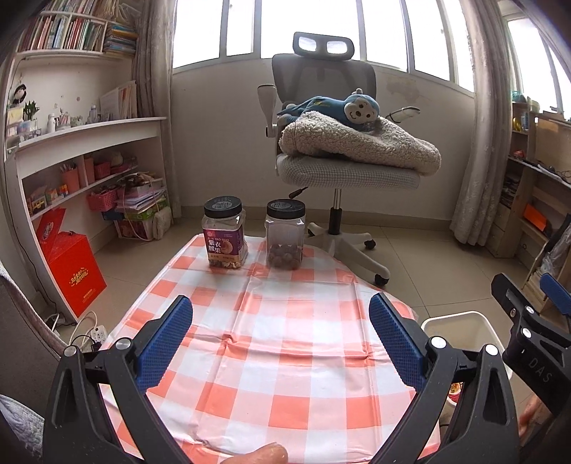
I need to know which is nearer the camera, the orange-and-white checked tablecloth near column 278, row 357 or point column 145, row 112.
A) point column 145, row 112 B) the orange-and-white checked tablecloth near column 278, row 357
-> B
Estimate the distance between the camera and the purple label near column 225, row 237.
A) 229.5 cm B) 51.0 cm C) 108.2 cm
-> B
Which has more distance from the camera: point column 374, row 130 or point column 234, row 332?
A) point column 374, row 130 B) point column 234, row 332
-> A
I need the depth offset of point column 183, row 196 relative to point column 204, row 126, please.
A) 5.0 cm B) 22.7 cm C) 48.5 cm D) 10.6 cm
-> B
